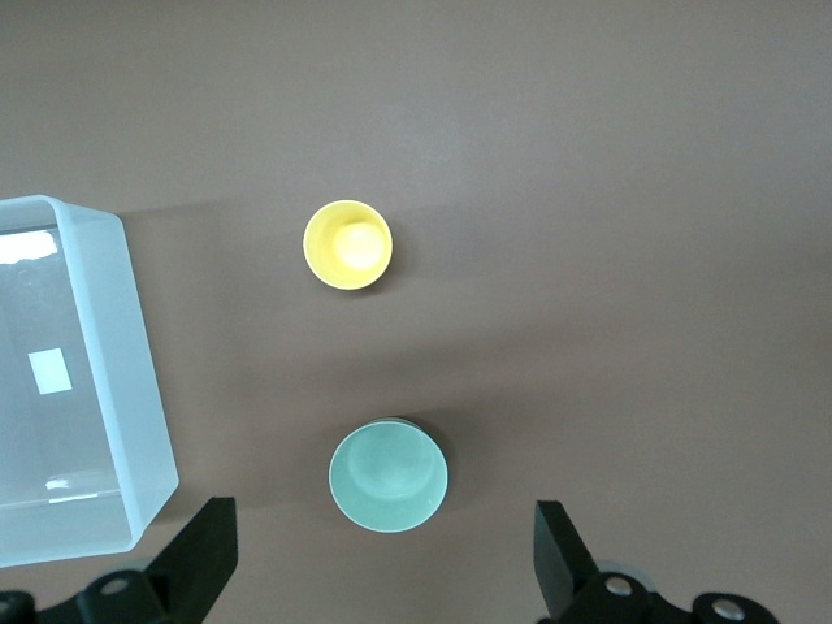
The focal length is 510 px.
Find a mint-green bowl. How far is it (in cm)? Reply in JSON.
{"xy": [388, 468], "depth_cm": 55.7}
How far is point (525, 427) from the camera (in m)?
0.547
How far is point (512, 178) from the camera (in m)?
0.499
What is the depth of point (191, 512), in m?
0.566
